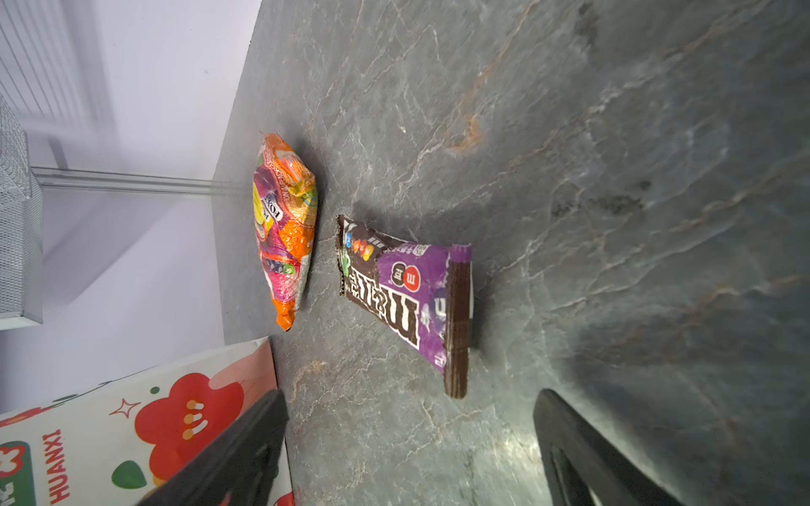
Stretching a string straight from the camera to each, which of the purple packet @ (407,293) or the orange packet @ (287,227) needs more string? the orange packet
I want to add a text label beside the orange packet @ (287,227) on its side facing the gripper. Should it go to the right or left of the orange packet @ (287,227)? right
